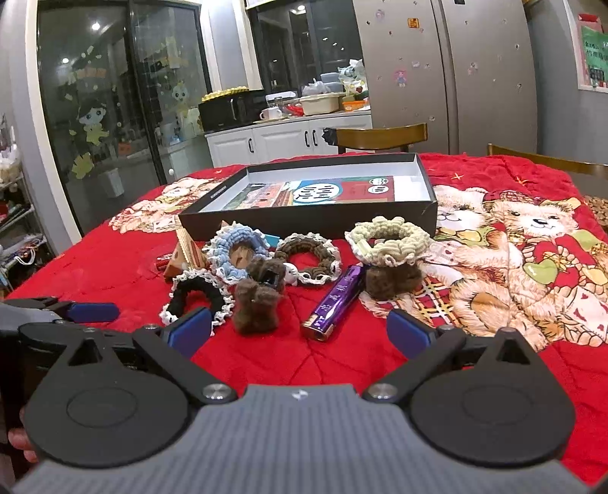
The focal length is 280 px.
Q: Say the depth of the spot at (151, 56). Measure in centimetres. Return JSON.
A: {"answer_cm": 162.0}
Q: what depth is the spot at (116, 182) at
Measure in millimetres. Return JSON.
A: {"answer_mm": 1586}
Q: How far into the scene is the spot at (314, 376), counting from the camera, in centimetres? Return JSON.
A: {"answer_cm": 16.2}
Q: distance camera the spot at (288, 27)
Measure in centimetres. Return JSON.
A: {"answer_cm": 192.2}
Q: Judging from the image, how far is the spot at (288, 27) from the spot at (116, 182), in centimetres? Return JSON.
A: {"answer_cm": 186.3}
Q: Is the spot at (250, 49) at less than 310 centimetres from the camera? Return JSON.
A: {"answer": true}
